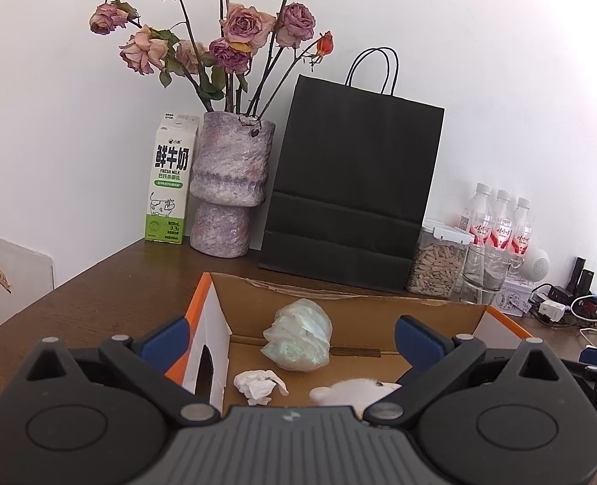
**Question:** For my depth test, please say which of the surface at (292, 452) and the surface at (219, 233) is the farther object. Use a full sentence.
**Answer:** Of the surface at (292, 452) and the surface at (219, 233), the one with the larger depth is the surface at (219, 233).

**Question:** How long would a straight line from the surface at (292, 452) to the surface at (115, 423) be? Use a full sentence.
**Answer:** The surface at (292, 452) and the surface at (115, 423) sit about 1.4 inches from each other.

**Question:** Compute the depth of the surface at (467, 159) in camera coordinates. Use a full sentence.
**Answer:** From where the picture was taken, the surface at (467, 159) is about 23.4 inches away.

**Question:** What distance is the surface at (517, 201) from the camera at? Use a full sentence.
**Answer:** By my estimate, the surface at (517, 201) is 23.7 inches from the camera.

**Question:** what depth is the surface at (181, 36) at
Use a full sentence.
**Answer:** The camera depth at the surface at (181, 36) is 21.2 inches.

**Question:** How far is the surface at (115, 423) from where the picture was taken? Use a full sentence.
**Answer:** Seen from the camera, the surface at (115, 423) lies at a depth of 1.9 inches.

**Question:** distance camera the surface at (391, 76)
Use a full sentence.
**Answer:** Measured from the camera, the surface at (391, 76) is 22.0 inches away.

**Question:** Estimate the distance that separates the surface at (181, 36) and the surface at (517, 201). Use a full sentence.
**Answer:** The surface at (517, 201) lies at a distance from the surface at (181, 36) of about 32.0 inches.

